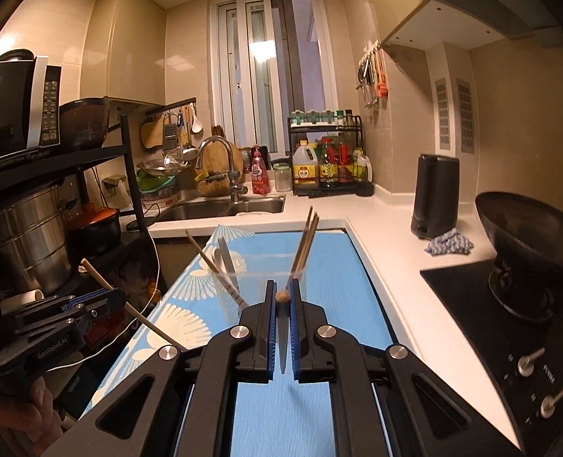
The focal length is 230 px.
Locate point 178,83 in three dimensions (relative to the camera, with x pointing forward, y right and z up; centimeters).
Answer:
(116.3, -66.2, 93.8)

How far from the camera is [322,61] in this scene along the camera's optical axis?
114.6 cm

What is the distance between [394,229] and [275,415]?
2.055ft

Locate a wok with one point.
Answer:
(526, 233)

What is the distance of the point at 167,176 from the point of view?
1176 mm

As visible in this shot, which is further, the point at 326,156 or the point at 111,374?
the point at 326,156

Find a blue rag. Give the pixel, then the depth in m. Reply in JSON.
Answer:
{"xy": [449, 243], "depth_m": 0.492}

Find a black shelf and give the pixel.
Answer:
(75, 161)

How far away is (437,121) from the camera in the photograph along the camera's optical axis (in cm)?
72.5

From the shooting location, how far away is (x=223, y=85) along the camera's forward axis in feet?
4.20

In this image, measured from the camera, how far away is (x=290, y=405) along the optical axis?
257 mm

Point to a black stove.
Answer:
[508, 323]

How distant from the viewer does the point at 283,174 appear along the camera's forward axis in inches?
50.41

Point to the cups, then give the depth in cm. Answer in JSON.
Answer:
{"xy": [259, 282], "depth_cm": 33.6}

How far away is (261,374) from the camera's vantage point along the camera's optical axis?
64mm

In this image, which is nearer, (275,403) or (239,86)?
(275,403)

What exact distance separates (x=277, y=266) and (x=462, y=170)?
2.734ft

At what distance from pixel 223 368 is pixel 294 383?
0.31 m

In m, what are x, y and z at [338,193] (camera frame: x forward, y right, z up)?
(1.153, 0.291, 0.179)

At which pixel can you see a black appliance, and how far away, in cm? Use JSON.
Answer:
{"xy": [434, 195], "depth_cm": 52.3}

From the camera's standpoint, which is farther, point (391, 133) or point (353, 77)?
point (353, 77)

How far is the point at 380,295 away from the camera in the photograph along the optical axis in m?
0.43

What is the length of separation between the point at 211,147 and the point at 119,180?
0.58 metres
